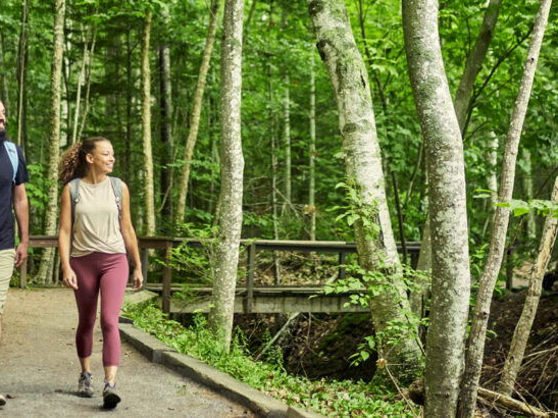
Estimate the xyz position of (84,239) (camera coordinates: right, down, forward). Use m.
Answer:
(-1.30, 0.20, 4.55)

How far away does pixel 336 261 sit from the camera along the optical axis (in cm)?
1645

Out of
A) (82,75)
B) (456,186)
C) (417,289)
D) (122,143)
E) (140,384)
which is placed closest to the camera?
(456,186)

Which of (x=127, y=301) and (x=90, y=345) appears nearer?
(x=90, y=345)

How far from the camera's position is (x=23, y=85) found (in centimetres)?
1593

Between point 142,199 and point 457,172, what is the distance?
14999 mm

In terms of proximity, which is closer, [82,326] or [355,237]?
[82,326]

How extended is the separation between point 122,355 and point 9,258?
246 centimetres

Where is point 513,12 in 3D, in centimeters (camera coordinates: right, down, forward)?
(336, -281, 942)

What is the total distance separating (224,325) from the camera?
7.77 metres

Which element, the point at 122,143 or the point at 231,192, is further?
the point at 122,143

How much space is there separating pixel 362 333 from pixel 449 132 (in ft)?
28.9

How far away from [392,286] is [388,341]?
0.58 metres

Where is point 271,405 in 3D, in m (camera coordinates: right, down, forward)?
(-0.05, 1.37, 4.68)

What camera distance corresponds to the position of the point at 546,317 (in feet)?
38.1

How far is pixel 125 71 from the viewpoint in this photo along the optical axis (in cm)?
1975

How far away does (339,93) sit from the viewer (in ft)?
24.3

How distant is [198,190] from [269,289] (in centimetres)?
1050

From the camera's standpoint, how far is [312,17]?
24.6ft

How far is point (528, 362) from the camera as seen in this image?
33.0 ft

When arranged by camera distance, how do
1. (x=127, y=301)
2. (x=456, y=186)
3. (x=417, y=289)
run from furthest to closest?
(x=127, y=301)
(x=417, y=289)
(x=456, y=186)

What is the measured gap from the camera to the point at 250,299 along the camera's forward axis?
11.6m

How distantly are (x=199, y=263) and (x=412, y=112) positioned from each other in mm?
6530
